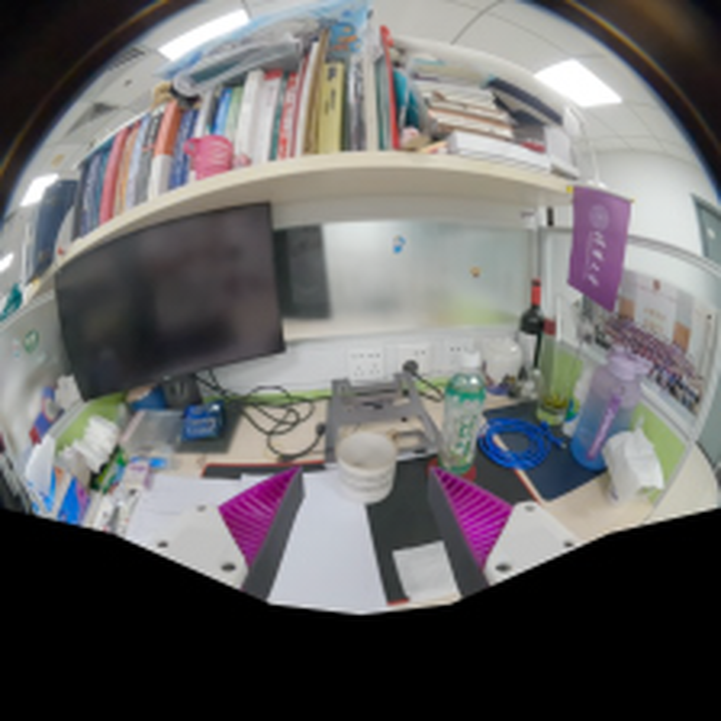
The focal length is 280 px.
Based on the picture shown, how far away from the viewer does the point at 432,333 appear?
667 millimetres

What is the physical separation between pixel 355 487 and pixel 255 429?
0.317m

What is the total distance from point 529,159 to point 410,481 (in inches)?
22.00

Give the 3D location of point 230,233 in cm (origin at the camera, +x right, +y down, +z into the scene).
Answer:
(-24.8, -23.8, 45.3)

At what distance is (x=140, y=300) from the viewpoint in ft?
1.361

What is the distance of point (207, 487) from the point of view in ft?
1.345

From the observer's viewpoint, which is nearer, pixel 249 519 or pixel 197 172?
pixel 249 519

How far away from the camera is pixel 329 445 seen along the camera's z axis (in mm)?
521

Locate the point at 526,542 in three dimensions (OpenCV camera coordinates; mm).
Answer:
(56, 63, 67)

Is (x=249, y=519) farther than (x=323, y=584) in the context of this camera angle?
No

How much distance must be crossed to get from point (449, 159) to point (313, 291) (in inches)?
16.22

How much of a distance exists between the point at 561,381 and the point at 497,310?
0.861 ft

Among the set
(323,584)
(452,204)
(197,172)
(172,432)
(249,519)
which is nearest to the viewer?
(249,519)

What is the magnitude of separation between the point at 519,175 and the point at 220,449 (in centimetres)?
73.8

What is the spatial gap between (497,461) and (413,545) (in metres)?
0.220

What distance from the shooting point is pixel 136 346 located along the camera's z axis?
44.0 cm

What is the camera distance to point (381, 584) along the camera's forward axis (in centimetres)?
26.2

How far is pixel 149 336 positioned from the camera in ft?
1.471

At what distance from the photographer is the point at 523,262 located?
621mm

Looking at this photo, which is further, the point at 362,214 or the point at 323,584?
the point at 362,214

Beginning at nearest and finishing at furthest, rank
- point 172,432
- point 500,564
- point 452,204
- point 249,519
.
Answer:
point 500,564
point 249,519
point 172,432
point 452,204

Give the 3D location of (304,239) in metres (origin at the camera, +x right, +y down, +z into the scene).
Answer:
(-0.125, -0.261, 0.569)

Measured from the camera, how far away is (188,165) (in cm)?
34.0
